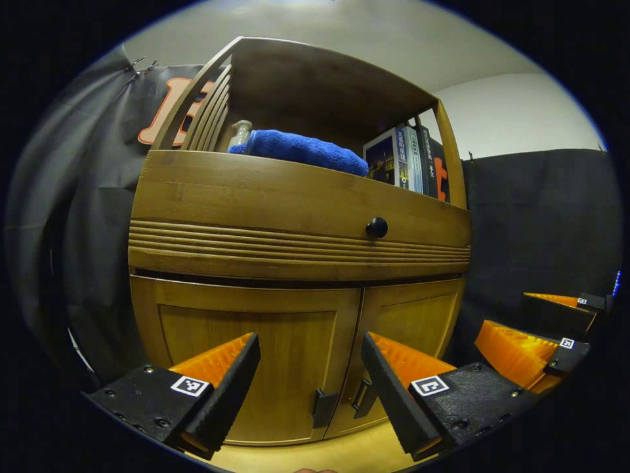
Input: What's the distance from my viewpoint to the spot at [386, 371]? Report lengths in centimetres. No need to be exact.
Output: 9
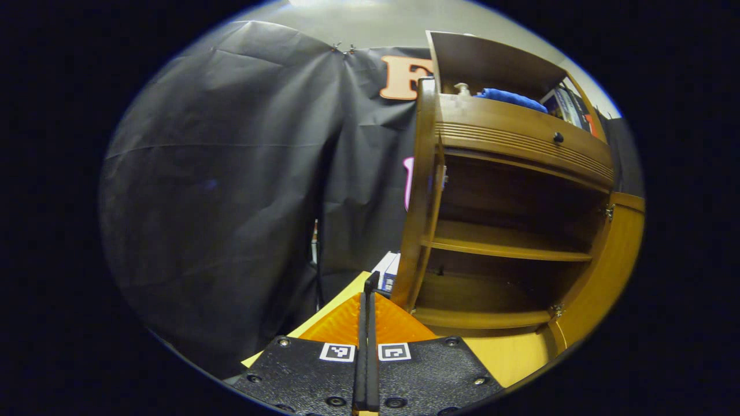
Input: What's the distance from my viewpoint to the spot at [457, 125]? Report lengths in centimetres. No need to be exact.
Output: 29
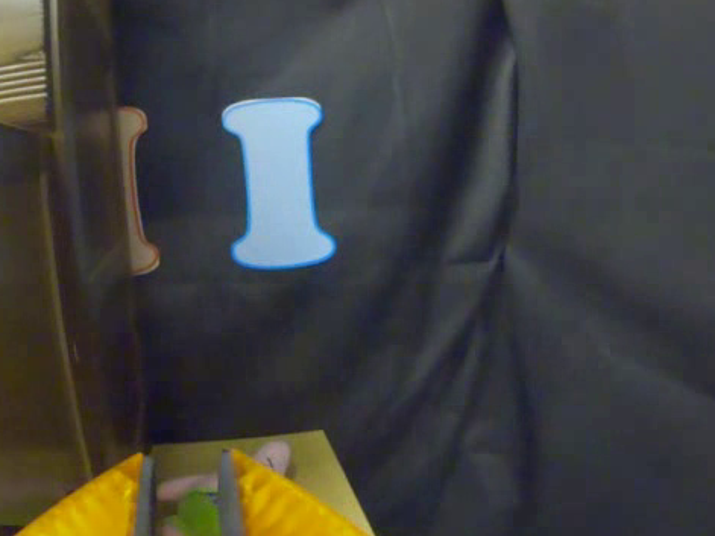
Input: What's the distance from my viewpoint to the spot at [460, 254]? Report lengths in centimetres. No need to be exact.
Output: 89
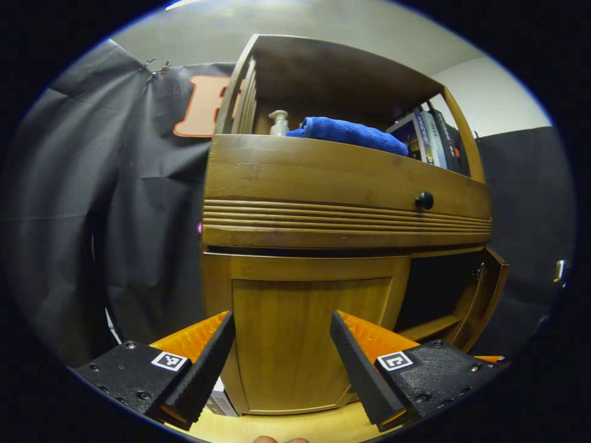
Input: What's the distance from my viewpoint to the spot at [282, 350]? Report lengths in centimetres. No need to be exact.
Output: 23
